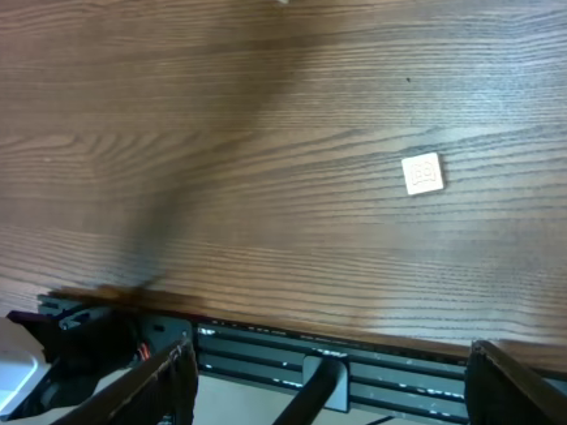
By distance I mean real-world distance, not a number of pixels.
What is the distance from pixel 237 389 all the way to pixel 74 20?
47.7 centimetres

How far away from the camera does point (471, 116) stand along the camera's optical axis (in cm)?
34.4

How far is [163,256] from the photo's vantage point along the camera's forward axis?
510 millimetres

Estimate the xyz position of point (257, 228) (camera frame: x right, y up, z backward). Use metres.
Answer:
(-0.026, -0.017, -0.450)

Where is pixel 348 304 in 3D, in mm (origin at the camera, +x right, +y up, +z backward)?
(65, -90, -413)

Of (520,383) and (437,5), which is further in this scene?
(437,5)

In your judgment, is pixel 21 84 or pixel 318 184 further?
pixel 21 84

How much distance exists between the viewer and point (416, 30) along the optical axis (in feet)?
1.173

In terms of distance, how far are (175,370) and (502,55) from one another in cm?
35.4

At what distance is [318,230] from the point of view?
0.419 metres

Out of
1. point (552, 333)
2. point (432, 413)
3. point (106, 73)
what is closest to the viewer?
point (552, 333)

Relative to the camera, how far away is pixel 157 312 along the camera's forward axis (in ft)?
1.662

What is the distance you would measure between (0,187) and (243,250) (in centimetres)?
39.2

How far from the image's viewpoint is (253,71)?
43.3 centimetres

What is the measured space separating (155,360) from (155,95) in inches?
17.85

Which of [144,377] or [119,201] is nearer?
[144,377]

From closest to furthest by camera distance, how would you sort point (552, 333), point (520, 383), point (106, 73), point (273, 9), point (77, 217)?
point (520, 383) → point (552, 333) → point (273, 9) → point (106, 73) → point (77, 217)

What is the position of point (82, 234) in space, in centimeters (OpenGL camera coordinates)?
(-25.2, -2.7, -56.5)

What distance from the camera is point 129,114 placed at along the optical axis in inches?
20.12

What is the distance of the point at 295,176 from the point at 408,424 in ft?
0.861

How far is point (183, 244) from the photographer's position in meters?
0.496

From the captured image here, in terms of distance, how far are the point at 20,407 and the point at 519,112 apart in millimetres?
487

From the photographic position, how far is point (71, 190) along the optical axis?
22.28 inches
